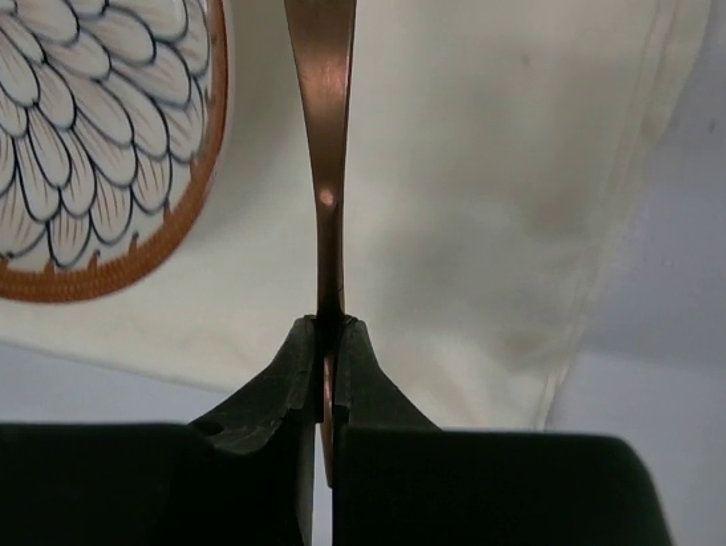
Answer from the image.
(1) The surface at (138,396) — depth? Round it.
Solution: 0.28 metres
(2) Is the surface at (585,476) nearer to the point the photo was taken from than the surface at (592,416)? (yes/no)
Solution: Yes
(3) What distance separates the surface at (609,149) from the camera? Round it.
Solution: 0.16 metres
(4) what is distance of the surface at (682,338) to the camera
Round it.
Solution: 0.19 metres
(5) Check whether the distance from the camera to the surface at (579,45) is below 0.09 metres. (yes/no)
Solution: No
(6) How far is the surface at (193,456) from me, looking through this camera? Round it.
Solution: 0.04 metres
